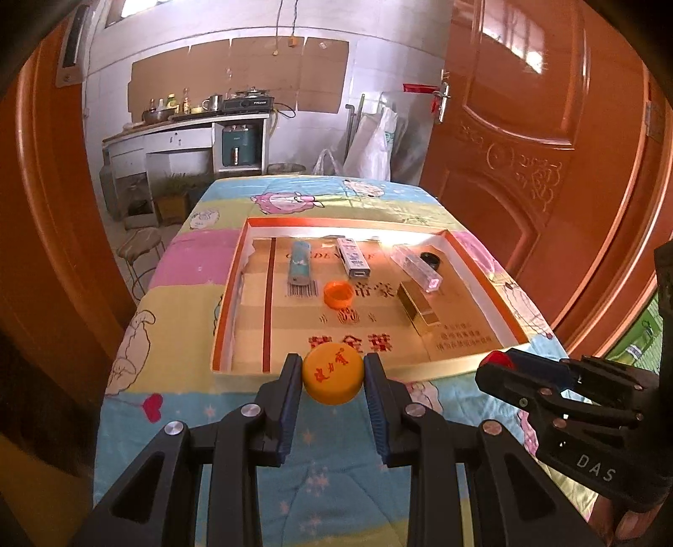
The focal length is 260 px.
**Check whether the width of the orange cap at 337,293 is under 2 inches.**
yes

**How far does the orange cap at 337,293 lie from the point of view of this shot? Use inches. Digits only.**
10.2

**closer one? the yellow bottle cap at 332,378 / the shallow orange-edged cardboard tray at 438,370**
yellow bottle cap

**Now determine: the blue-grey bar at 299,263 or the stool at 141,248, which is farther from the camera?**
stool

**Which one is farther, camera-wise: the white box at 353,263 or the kitchen counter at 185,126?**
kitchen counter

**Depth reading at the gold box at 417,305? Use inches. Digits only.**
9.8

**I need the actual distance from the yellow bottle cap at 332,378 to the orange cap at 337,293, not the on-screen one. Use inches. Digits only.**
6.1

